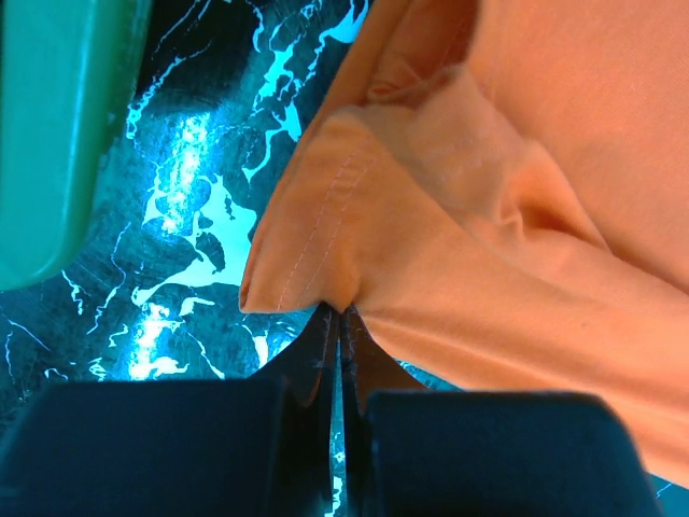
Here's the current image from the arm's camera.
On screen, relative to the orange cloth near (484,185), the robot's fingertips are lower.
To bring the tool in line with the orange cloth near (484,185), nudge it right.
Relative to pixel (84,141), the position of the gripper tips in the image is lower.
